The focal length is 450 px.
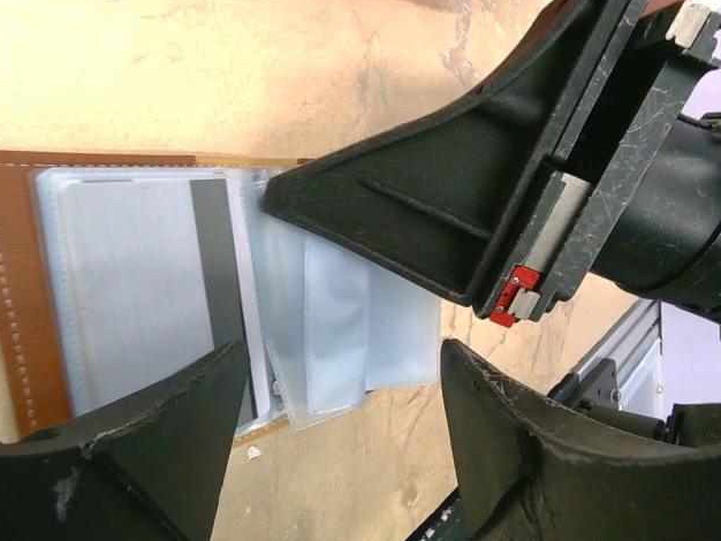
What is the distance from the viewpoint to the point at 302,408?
0.566 ft

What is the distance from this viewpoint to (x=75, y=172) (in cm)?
12.5

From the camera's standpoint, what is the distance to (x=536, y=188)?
12.8 cm

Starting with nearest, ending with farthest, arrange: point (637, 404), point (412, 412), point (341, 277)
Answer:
point (341, 277)
point (412, 412)
point (637, 404)

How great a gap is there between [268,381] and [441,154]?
0.103 metres

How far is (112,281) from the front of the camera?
5.29 inches

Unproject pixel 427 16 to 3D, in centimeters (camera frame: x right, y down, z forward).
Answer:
(3.6, -13.4, 23.5)

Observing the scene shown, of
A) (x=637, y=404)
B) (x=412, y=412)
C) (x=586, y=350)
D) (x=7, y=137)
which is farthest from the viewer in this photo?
(x=637, y=404)

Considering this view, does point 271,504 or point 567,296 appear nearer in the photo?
point 567,296

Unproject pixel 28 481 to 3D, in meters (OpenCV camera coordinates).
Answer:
(-0.038, 0.024, 0.051)

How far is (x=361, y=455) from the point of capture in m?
0.213

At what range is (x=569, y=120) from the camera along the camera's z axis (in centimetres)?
12.3

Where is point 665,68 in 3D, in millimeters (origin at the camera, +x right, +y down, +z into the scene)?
(75, -50, 109)

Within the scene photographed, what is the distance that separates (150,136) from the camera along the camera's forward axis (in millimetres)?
141

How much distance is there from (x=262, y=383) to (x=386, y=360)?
0.049m

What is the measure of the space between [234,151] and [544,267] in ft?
0.368

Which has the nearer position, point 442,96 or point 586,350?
point 442,96

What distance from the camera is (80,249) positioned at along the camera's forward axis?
0.420 ft

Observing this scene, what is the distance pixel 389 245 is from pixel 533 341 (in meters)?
0.228

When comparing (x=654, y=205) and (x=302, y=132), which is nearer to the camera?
(x=654, y=205)

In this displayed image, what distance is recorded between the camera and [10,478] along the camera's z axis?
0.158 ft

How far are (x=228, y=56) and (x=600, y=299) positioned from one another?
16.09 inches

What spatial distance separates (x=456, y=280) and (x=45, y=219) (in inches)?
4.79
